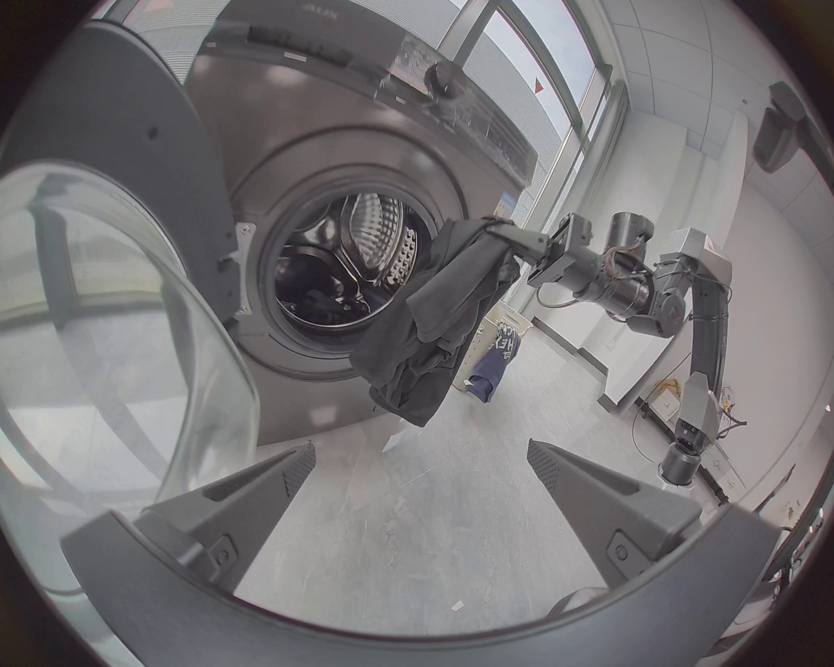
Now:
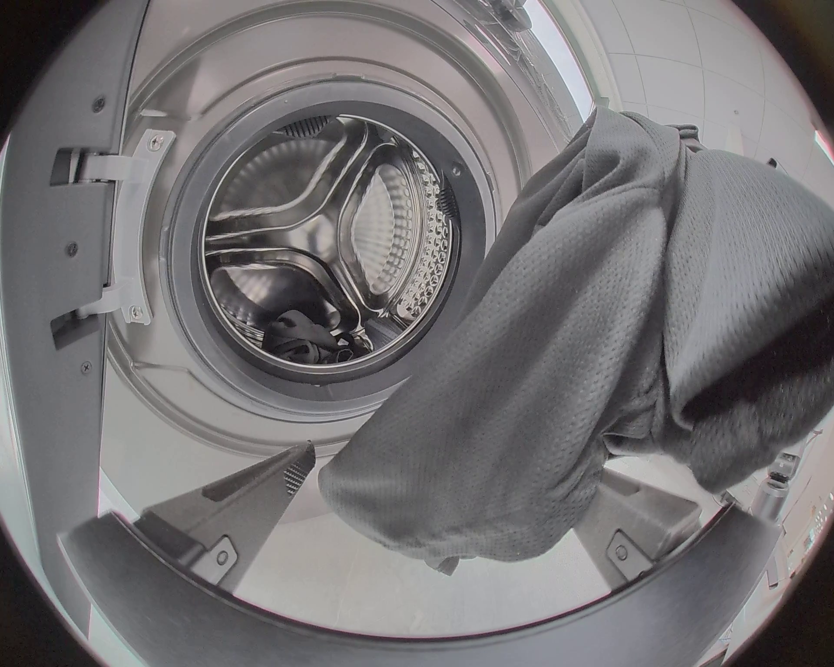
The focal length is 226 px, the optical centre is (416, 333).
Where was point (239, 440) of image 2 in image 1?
[293, 371]
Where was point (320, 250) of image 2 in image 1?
[327, 239]
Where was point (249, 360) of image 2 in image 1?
[296, 326]
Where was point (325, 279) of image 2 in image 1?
[331, 261]
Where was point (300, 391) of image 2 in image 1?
[327, 341]
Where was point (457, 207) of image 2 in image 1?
[416, 226]
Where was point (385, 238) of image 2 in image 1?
[375, 228]
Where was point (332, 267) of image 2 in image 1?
[336, 253]
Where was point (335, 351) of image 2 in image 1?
[343, 314]
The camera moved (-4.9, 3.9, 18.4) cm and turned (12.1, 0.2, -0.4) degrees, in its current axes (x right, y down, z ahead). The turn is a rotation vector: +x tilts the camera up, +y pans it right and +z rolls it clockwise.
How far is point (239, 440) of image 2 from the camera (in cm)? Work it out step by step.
In image 1: (293, 371)
Lens distortion: too large to triangulate
Depth ~ 18.8 cm
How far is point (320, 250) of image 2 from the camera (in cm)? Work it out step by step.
In image 1: (327, 239)
Lens distortion: small
Corrected for the turn = (327, 239) rotated by (-12.1, -0.2, 0.4) degrees = (332, 291)
Shift in y = 291 - 250 = 41 px
Pixels from centre = 291 - 333 = -42 px
Depth = (focal length * move down - pixels from centre * move ahead) / shift = (226 * 3.9 - (-42) * 18.4) / 41 = (881.4 - (-772.8)) / 41 = 1654.2 / 41 = 40.3 cm
